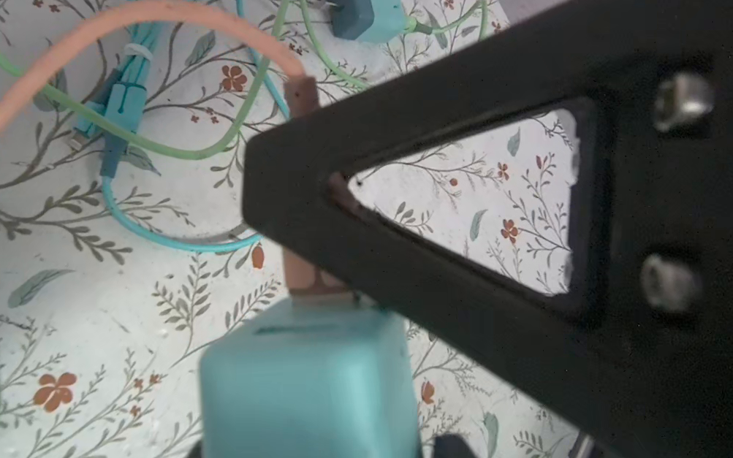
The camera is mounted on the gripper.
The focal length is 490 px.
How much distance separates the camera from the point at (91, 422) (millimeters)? About 193 mm
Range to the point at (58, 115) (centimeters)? About 20.4 cm
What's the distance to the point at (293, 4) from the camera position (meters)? About 0.295 m
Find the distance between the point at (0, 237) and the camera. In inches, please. About 7.3 in
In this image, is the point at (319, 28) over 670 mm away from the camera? No
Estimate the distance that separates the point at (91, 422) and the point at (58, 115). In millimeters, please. About 120 mm
